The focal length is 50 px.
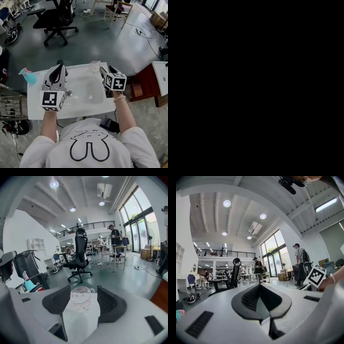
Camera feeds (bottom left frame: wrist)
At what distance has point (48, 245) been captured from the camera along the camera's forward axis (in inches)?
117.41

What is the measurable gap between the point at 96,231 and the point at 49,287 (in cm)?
619.2

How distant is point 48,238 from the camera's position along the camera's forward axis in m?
2.99

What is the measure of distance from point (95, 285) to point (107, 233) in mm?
6721

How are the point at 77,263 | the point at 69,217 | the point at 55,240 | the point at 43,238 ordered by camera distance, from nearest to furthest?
1. the point at 77,263
2. the point at 43,238
3. the point at 55,240
4. the point at 69,217

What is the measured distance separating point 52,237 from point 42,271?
3.28m

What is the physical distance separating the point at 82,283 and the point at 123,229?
20.122 ft

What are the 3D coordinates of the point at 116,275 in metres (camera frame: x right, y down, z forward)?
(0.831, 0.402, 1.084)

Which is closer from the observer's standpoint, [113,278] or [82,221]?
[113,278]

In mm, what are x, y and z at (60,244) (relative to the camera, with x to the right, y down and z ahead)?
(-3460, -2346, 6846)

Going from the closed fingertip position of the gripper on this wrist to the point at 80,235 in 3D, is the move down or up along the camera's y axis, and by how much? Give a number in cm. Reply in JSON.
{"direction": "up", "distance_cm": 51.4}

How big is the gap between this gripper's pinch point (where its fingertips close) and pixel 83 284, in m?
1.06

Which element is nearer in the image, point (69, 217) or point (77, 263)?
point (77, 263)

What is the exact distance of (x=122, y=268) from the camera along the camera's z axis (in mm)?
1330

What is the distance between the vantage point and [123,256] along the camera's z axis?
112.4 cm

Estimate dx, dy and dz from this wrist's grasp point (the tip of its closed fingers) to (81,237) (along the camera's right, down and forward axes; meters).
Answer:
(-0.049, -0.503, 0.812)

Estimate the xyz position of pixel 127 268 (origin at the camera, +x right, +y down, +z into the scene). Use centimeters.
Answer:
(140.3, 26.4, 128.4)

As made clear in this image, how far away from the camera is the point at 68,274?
5.301ft

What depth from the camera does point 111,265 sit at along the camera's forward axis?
68.30 inches

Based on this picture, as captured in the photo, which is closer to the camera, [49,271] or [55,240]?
[49,271]

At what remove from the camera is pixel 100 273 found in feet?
4.40

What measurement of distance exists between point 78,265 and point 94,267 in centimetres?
91.0

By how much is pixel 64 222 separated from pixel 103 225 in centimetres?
491.6

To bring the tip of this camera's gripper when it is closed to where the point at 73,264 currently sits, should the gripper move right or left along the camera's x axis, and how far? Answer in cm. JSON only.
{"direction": "left", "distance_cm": 23.0}

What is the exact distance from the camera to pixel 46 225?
518.8 centimetres

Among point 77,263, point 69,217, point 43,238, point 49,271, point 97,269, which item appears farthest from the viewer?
point 69,217

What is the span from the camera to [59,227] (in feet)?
18.44
